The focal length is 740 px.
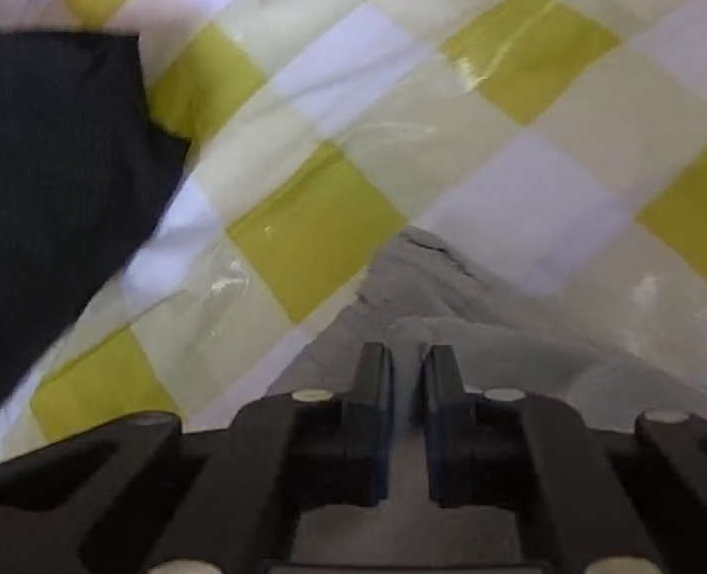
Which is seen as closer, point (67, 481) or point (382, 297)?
point (67, 481)

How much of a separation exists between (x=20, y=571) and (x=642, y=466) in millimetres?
67

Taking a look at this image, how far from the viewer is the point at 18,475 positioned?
74 millimetres

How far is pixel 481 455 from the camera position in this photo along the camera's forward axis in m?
0.089

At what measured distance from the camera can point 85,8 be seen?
375 millimetres

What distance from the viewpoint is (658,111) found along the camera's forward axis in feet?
0.819

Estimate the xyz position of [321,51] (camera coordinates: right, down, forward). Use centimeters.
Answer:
(-1.5, -10.3, 31.5)

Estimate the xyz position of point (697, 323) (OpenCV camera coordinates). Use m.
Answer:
(0.107, 0.014, 0.217)

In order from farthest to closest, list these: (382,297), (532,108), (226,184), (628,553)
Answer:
(226,184) → (532,108) → (382,297) → (628,553)

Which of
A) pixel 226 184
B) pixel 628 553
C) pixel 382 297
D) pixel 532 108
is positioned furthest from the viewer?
pixel 226 184

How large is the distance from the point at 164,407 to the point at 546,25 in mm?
213

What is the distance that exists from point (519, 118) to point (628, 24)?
0.207ft

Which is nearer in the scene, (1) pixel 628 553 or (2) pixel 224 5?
(1) pixel 628 553

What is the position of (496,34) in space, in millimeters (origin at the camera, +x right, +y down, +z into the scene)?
(58, -101, 285)

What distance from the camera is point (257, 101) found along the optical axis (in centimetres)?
31.9

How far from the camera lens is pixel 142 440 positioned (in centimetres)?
8.3

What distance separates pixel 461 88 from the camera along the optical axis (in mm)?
281

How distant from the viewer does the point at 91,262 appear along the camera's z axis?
313 millimetres

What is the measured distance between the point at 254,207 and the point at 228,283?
0.108ft

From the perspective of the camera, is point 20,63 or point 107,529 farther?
point 20,63

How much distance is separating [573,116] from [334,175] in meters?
0.093

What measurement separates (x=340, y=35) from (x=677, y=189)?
6.34 inches

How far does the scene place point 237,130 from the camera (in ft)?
1.042
